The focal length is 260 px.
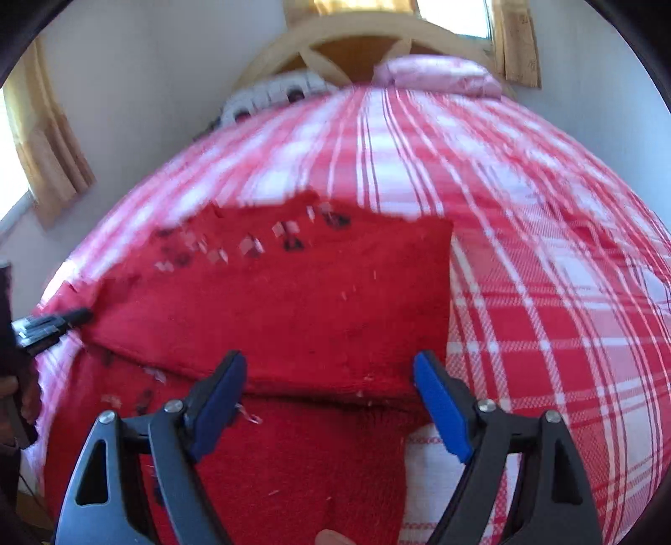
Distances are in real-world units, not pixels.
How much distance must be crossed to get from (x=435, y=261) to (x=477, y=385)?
8.7 cm

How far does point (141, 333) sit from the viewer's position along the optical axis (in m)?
0.178

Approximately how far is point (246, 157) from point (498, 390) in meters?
0.573

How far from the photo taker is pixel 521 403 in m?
0.103

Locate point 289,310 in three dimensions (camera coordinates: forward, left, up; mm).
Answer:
(169, 26, -16)

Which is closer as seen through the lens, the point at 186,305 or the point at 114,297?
the point at 186,305

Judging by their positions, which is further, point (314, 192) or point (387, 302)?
point (314, 192)

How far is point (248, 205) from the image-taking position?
31.1 centimetres

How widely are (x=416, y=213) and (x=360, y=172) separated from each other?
12.5 cm

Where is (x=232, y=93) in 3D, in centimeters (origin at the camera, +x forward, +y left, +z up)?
(131.3, 65.7, 133.3)

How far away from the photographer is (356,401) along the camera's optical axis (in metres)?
0.117

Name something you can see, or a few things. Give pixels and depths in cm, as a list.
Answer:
- folded sleeve (293,302): 17.5 cm

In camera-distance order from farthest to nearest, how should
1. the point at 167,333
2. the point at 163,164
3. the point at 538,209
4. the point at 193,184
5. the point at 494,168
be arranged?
1. the point at 163,164
2. the point at 193,184
3. the point at 494,168
4. the point at 538,209
5. the point at 167,333

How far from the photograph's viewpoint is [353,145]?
0.412 metres

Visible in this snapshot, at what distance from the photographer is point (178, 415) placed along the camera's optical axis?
0.209 ft

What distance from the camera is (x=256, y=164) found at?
1.388 feet

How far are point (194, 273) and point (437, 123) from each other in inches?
22.35

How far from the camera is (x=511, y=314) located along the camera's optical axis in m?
0.145
